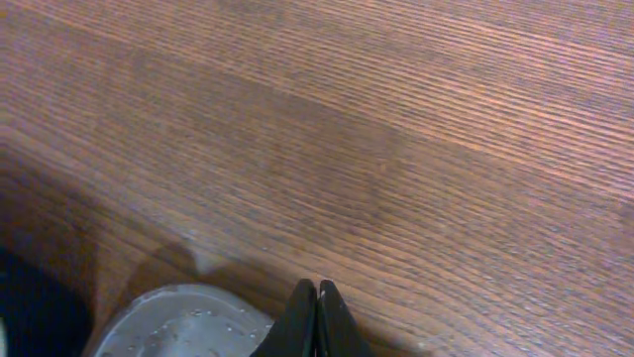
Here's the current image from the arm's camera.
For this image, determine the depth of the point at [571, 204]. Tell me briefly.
Along the camera's viewing axis, the point at [571, 204] is 13.0 centimetres out.

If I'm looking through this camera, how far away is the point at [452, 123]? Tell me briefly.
In camera coordinates, the point at [452, 123] has a depth of 14.4 centimetres.

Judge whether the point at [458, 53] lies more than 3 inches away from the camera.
yep

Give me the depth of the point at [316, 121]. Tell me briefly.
The point at [316, 121] lies at roughly 15.5 centimetres from the camera.

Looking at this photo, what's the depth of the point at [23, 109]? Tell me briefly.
From where the picture was taken, the point at [23, 109] is about 18.8 centimetres away.

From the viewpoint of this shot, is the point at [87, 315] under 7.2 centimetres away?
nope

